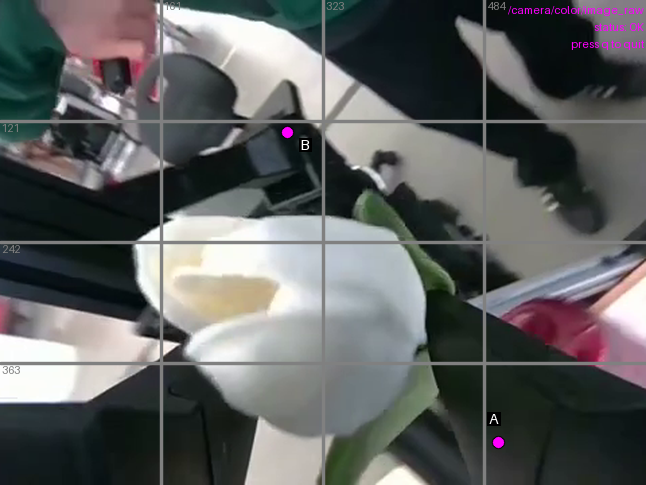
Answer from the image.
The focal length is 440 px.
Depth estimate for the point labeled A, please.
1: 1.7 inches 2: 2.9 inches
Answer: 2: 2.9 inches
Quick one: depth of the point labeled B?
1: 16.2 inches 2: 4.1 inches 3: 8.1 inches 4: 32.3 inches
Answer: 1: 16.2 inches
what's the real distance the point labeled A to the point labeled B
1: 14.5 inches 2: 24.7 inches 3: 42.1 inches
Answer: 1: 14.5 inches
